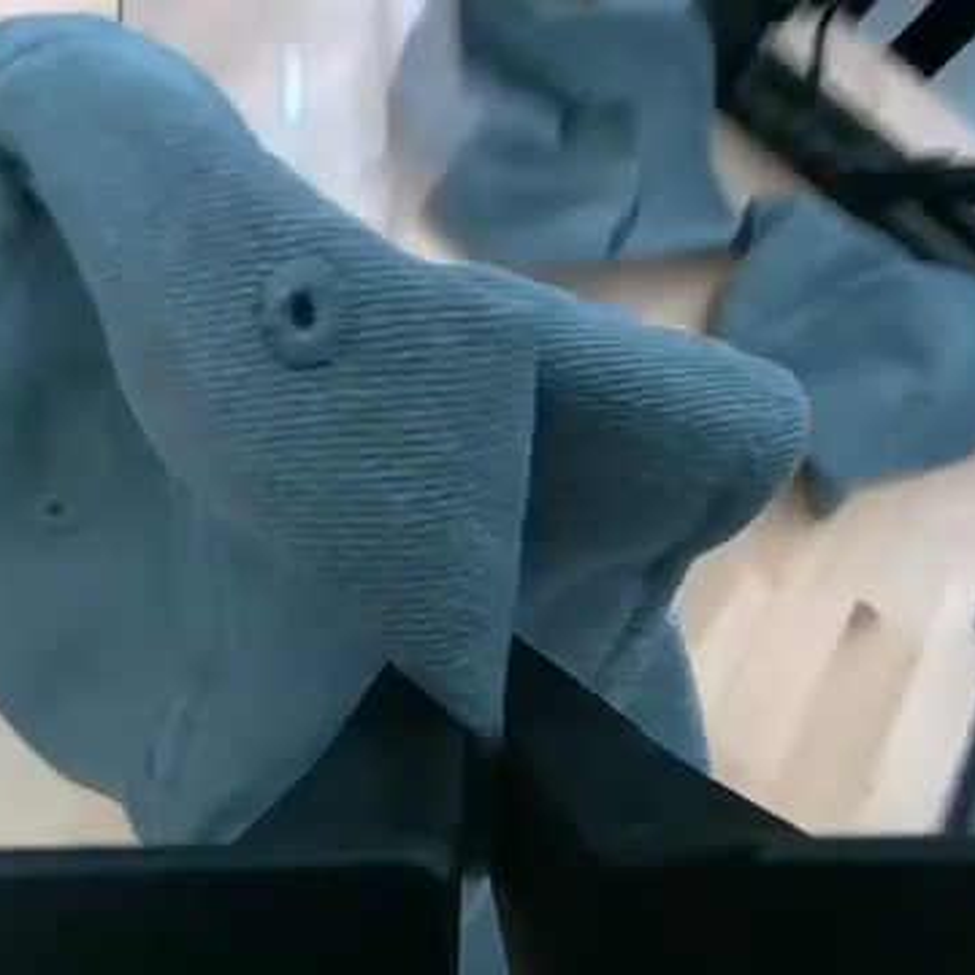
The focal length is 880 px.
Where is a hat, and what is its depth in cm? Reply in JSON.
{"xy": [897, 337], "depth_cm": 51.1}
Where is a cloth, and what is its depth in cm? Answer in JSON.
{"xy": [556, 90], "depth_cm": 52.5}
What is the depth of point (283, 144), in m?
0.490
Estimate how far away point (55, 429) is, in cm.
12.7
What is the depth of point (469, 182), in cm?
49.6
